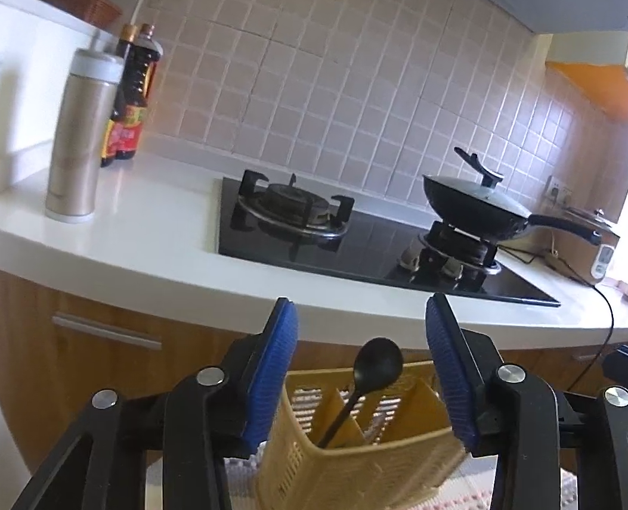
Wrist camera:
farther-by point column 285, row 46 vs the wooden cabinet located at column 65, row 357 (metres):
0.43
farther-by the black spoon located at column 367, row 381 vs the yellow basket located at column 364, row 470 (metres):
0.04
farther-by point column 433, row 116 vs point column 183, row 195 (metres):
0.35
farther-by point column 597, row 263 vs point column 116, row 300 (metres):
0.62
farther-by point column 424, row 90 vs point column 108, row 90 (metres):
0.58
